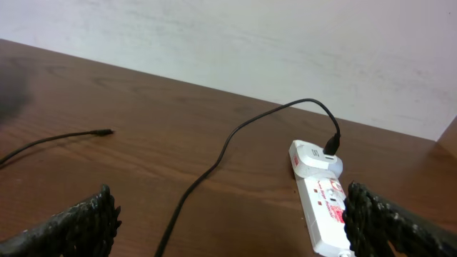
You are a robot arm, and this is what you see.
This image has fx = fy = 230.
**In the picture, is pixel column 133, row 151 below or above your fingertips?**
Above.

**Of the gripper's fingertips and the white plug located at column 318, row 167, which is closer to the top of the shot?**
The white plug located at column 318, row 167.

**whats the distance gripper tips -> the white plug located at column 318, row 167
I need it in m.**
0.280m.

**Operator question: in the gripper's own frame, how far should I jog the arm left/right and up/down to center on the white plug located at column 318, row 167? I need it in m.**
0.133m to the right, then 0.123m down.

